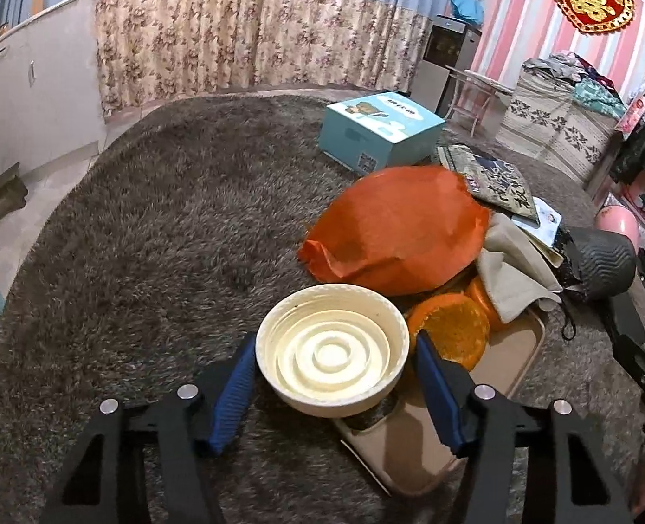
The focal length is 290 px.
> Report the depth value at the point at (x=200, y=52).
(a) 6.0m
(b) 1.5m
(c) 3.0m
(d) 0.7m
(b)
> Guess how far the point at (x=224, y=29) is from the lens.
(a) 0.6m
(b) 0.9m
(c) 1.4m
(c)
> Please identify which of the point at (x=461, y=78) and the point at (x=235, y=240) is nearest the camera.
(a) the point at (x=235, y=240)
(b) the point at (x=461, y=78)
(a)
